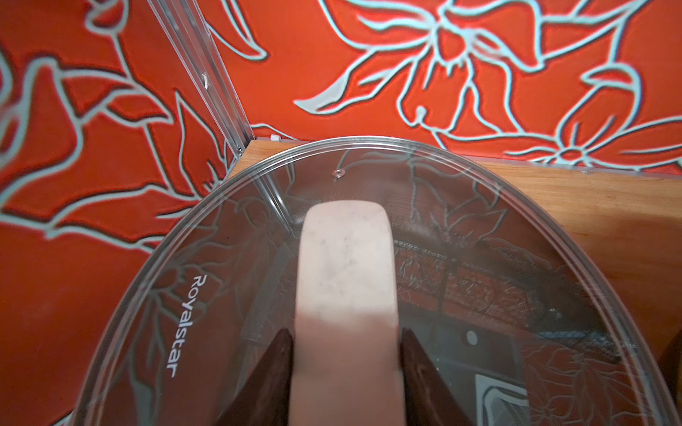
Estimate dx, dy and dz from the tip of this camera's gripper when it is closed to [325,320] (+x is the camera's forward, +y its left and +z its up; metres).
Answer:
(-0.011, 0.007, 0.012)

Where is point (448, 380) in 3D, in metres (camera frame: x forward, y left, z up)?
(0.181, -0.078, -0.125)

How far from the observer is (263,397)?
0.223ft

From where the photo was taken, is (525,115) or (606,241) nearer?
(606,241)

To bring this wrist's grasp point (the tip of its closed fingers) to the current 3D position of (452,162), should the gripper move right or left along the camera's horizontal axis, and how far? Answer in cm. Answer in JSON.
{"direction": "right", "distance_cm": 8.8}

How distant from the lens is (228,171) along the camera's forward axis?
41.4 cm

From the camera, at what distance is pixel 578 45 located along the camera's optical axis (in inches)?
9.52

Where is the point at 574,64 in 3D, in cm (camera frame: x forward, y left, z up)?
(25.4, -24.5, 14.2)

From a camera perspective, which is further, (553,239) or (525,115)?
(525,115)

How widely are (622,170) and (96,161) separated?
62.7 centimetres

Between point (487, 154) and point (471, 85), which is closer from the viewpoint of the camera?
point (471, 85)

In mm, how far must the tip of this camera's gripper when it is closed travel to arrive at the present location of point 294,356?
24

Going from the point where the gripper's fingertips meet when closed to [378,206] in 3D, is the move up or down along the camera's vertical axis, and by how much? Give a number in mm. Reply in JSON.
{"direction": "up", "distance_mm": 50}

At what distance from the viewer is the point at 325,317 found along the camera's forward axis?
0.279 feet

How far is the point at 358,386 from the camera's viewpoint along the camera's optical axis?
0.076m

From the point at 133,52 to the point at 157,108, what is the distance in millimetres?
54

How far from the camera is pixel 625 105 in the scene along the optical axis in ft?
0.891

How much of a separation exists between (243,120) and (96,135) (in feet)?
0.637

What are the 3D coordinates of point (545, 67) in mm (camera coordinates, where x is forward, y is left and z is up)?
(262, -220, 143)

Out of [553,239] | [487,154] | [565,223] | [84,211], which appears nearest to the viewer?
[553,239]

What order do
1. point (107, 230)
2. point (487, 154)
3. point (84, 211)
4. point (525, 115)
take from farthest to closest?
point (487, 154)
point (525, 115)
point (107, 230)
point (84, 211)

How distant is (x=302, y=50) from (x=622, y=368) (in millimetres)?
379

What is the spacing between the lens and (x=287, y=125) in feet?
1.294

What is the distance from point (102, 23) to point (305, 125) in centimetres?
23.6

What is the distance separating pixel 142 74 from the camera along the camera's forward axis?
266 mm

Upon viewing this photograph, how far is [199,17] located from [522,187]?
0.457 metres

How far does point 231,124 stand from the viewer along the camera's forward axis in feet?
1.273
